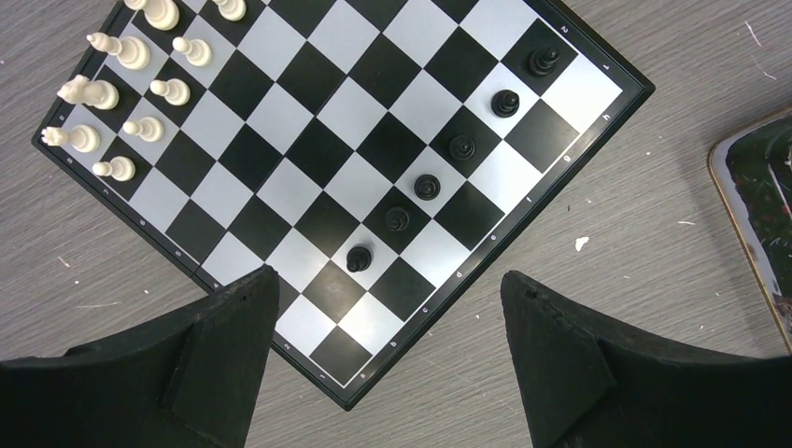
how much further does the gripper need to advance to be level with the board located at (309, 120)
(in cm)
12.7

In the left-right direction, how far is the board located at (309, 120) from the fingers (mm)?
50 to the left

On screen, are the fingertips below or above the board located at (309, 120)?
below

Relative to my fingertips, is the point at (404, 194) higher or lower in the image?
higher

